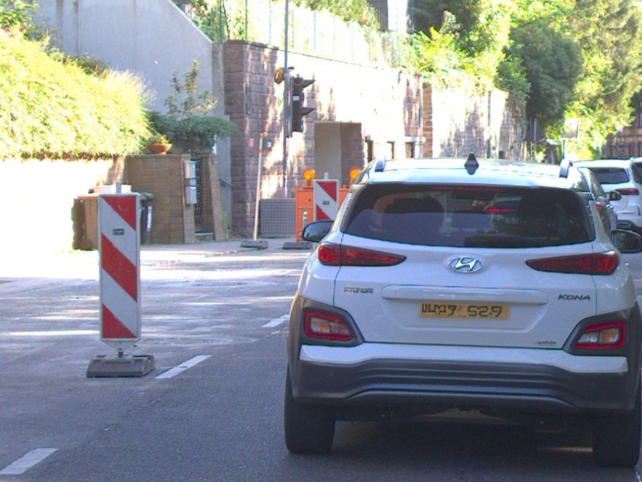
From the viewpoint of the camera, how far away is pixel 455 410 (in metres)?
11.0

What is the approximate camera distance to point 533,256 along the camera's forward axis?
11.0 meters

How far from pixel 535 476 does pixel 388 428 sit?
0.76m

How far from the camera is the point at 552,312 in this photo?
1105 cm

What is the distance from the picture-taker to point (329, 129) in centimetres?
5143

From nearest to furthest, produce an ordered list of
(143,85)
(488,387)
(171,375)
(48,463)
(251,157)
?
(488,387) < (48,463) < (171,375) < (143,85) < (251,157)

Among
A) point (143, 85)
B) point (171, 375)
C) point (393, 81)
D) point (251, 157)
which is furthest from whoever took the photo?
point (393, 81)

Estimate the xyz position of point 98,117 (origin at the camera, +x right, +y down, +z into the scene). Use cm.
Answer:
(-357, -198, 3764)

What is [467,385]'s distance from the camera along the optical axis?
11.0 m

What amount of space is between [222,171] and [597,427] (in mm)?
32779

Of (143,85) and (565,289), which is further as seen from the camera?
(143,85)

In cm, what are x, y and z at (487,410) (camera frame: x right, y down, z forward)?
(78, 79, 1100)

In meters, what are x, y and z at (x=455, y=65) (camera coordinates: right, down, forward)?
(3.87, -5.00, 67.31)

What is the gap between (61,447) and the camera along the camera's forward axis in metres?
12.4

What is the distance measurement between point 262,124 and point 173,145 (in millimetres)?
4118

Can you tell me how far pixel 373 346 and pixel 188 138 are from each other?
3323 cm

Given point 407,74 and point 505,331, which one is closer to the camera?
point 505,331

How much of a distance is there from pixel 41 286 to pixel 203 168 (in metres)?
14.5

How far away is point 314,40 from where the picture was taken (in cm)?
5230

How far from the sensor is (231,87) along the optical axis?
4618 cm

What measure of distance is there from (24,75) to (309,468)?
2399 centimetres

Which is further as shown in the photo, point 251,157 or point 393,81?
point 393,81

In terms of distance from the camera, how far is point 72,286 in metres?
27.9
